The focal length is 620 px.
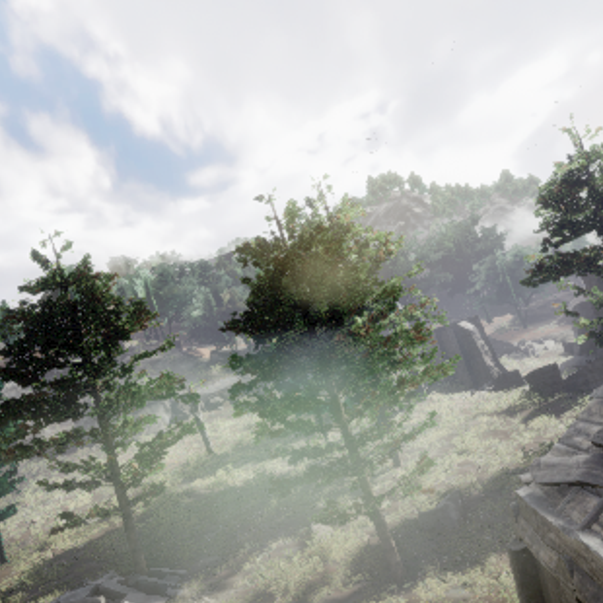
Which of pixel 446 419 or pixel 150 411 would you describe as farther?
pixel 150 411

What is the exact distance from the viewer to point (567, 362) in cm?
4034

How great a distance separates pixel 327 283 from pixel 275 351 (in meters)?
17.1

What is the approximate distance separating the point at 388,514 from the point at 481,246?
178 feet

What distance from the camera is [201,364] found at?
79.8 meters

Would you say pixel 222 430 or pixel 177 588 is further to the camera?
pixel 222 430

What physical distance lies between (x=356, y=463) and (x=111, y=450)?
7.87m

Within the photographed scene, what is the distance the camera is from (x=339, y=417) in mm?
15376

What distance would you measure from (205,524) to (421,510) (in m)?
8.59

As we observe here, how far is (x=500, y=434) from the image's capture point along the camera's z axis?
26.3 metres

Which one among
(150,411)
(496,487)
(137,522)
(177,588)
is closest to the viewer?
(177,588)

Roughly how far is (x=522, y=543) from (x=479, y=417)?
2068 centimetres

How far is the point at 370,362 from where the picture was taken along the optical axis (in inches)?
598

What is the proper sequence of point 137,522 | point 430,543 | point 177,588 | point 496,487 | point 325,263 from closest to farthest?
1. point 325,263
2. point 430,543
3. point 177,588
4. point 496,487
5. point 137,522

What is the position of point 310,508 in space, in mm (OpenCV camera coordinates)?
(360, 7616, 22466)

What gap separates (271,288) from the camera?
49.1ft

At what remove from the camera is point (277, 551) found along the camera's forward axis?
18623 mm

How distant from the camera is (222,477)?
29.5 metres

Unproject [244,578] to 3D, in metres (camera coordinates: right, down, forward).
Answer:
(-1.59, 7.91, 17.49)

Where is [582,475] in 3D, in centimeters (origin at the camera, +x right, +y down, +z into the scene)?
(350, 218, 754)

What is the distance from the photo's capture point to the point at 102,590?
58.2 ft

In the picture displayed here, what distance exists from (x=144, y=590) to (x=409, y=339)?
11.3 meters

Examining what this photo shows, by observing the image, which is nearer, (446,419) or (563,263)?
(563,263)
